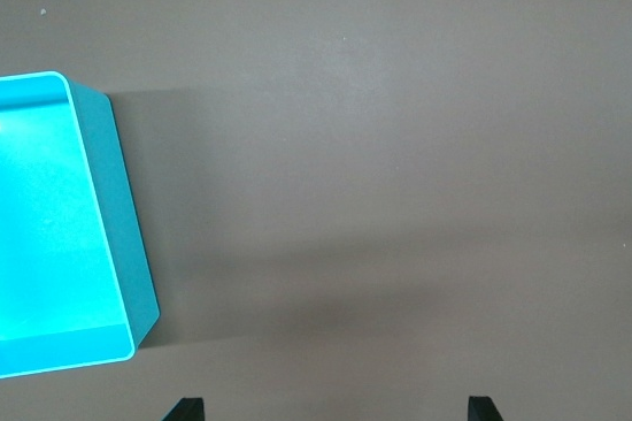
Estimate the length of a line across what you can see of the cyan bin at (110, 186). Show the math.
Real size ≈ 33.0 cm
Edge pixels: (77, 83), (77, 367)
Apparent size = 367 - 83 = 284 px
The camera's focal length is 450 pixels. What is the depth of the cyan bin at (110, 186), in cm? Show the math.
Depth = focal length * real size / apparent size = 450 * 33.0 / 284 = 52.3 cm
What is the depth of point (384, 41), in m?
0.535
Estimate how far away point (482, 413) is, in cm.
13.5
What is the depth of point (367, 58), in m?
0.538
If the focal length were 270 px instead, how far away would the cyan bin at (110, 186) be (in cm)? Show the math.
Depth = focal length * real size / apparent size = 270 * 33.0 / 284 = 31.4 cm
